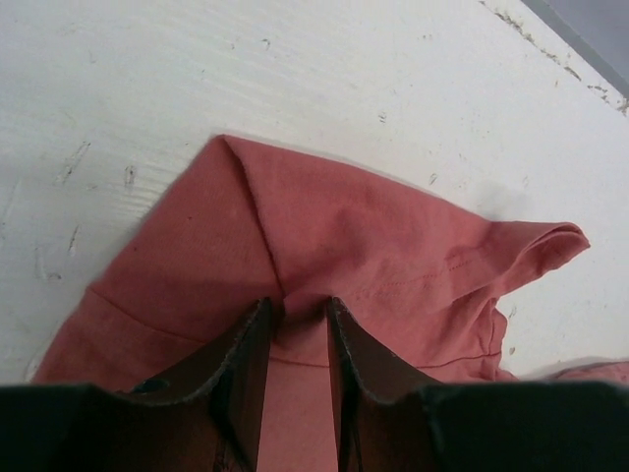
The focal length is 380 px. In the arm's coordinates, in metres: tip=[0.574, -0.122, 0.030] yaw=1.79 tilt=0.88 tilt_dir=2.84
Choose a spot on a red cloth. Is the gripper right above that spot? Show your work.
Red cloth: pixel (260, 220)
Where the gripper would land: (291, 298)
Error right in the picture ≈ -0.011 m
Error up in the picture ≈ 0.031 m
Picture right, in the arm's axes = (cos(yaw), sin(yaw)) = (cos(1.79), sin(1.79)) = (-0.217, 0.976)
Picture up, in the arm's axes = (-sin(yaw), cos(yaw)) = (-0.976, -0.217)
Move = error right × picture right + error up × picture up = -0.011 × (-0.217, 0.976) + 0.031 × (-0.976, -0.217) = (-0.028, -0.017) m
Target = tip + move = (0.574, -0.122) + (-0.028, -0.017) = (0.546, -0.139) m
Distance to move = √((-0.028)² + (-0.017)²) = 0.033 m
Lined up (within 0.02 m)? 0.033 ≥ 0.02, so no
